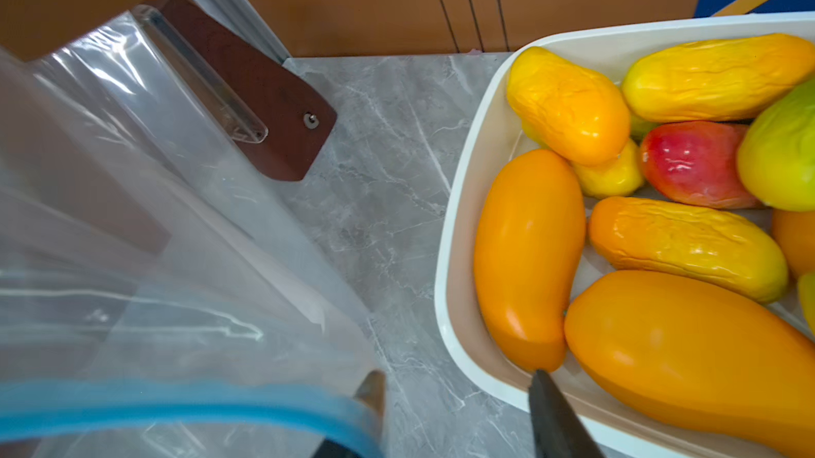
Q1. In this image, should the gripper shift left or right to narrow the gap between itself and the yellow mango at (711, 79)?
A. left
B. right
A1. B

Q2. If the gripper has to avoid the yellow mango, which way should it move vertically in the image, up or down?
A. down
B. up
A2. A

